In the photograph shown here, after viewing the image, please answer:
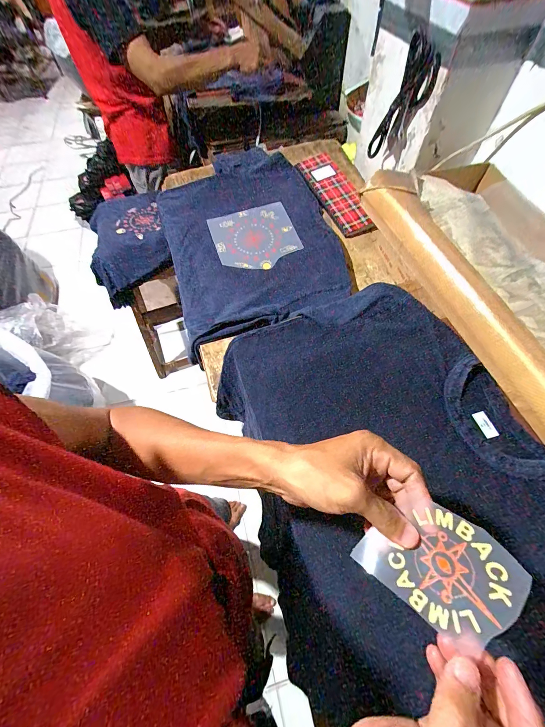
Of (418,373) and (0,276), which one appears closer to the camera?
(418,373)

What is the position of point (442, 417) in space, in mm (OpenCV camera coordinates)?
(252, 80, 442)

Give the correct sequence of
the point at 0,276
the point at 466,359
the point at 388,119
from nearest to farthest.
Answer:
1. the point at 466,359
2. the point at 388,119
3. the point at 0,276

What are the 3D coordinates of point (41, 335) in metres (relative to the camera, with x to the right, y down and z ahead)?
(-1.168, -0.143, 1.513)

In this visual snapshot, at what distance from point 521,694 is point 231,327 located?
651 mm

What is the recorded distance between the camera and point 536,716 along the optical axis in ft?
0.53

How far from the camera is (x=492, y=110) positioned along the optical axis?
26.10 inches

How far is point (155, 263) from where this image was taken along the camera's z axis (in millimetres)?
1044

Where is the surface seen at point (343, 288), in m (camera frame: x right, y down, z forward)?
(0.178, -0.189, 0.749)

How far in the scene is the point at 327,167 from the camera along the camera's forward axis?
93.9 cm

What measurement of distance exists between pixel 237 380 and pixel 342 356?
187 mm

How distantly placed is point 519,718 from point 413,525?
0.10m

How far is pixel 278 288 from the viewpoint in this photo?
2.531 feet

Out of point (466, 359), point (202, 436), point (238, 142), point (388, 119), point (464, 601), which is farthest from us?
point (238, 142)

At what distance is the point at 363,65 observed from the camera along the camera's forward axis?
1080mm

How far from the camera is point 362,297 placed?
54.2cm

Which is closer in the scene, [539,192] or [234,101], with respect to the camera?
[539,192]

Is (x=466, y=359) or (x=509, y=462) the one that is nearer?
(x=509, y=462)

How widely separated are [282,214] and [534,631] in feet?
3.04

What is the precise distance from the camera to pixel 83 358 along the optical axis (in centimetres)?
176.9

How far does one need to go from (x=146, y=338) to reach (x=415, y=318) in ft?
4.42

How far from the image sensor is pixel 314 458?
0.774ft

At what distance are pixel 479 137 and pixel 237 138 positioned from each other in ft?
3.47
